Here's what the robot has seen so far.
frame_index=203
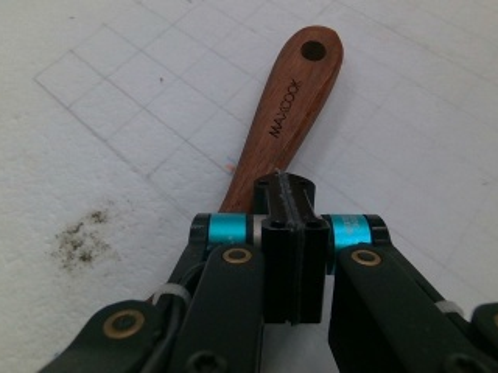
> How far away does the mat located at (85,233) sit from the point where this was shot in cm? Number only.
11.4
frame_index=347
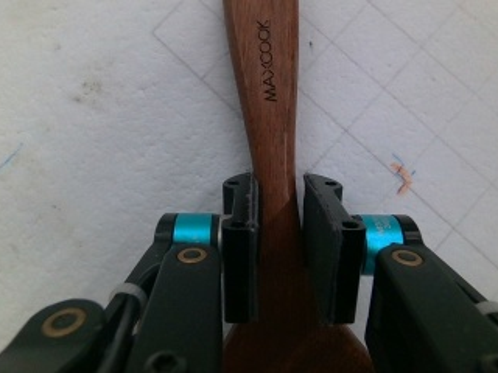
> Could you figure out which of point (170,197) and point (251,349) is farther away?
point (170,197)
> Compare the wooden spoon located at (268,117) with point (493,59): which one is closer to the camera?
wooden spoon located at (268,117)
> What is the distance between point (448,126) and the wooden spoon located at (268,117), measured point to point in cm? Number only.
6.7
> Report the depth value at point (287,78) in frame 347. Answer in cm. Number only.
9.0
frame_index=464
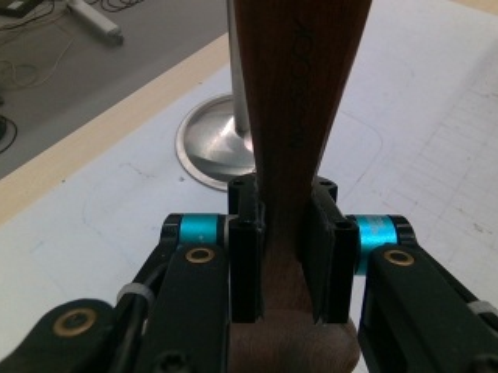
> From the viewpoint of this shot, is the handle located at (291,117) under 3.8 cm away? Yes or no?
No.
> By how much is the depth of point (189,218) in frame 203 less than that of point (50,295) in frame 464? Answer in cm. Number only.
16.3
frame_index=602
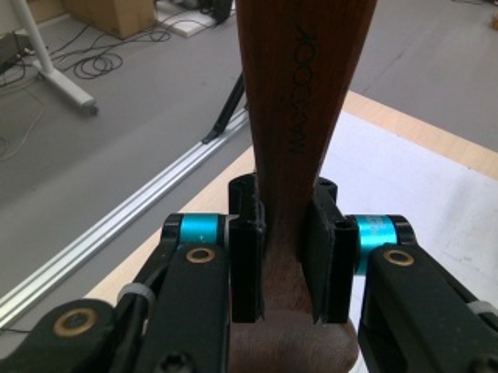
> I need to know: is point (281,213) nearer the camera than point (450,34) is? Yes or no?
Yes.
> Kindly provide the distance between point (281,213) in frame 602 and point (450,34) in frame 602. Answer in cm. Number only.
275.7
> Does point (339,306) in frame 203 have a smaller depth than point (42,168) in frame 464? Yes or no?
Yes.
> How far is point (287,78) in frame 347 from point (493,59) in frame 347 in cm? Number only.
8.0
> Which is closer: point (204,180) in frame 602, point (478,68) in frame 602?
point (204,180) in frame 602
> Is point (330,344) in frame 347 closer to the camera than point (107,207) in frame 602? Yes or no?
Yes.
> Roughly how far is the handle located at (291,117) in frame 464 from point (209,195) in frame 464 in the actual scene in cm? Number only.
26.7
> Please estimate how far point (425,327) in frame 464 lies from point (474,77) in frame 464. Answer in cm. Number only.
48.8
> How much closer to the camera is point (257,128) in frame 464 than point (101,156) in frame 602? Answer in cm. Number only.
132.8
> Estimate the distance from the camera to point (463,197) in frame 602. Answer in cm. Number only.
52.9
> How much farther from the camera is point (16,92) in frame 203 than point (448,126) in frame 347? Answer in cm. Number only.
2.5
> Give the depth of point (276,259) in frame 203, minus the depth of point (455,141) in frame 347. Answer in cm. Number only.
-4.0
